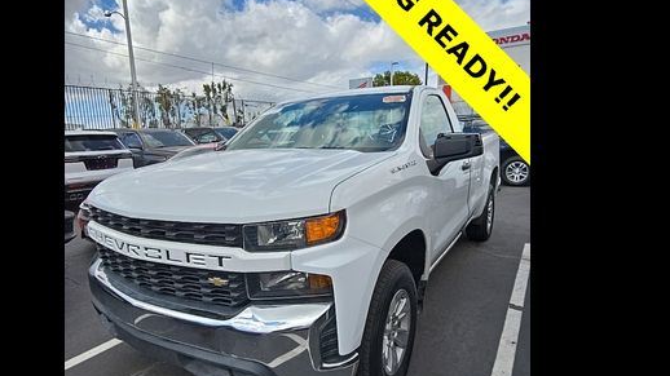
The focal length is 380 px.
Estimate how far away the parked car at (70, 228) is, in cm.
380.5
